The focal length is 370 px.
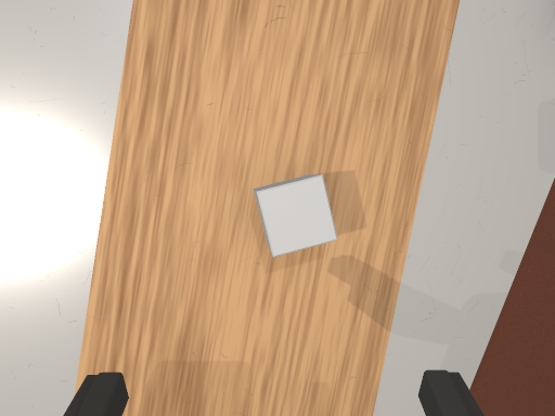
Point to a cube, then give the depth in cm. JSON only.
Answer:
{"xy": [295, 213], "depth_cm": 22.6}

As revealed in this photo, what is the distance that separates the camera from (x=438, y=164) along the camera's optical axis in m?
0.279

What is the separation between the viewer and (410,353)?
11.43 inches

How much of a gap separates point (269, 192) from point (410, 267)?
13.4 cm

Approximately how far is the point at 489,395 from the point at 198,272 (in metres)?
1.539

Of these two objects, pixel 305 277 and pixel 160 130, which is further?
pixel 305 277

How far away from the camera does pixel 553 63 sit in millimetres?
282

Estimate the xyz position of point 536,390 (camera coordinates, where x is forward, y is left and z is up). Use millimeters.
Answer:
(1397, -973, -687)

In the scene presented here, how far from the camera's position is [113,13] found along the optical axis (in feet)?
0.798

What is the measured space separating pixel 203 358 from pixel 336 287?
11.0 cm

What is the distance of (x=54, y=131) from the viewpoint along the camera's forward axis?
246mm

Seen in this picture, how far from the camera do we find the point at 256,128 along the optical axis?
0.853 ft

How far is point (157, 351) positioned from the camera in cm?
26.6

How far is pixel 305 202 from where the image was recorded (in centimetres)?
22.6

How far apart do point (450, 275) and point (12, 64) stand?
341 millimetres

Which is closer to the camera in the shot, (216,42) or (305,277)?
(216,42)

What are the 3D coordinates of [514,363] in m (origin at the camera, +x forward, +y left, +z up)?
(1.376, -0.878, -0.576)

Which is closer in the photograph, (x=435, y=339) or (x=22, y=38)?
(x=22, y=38)
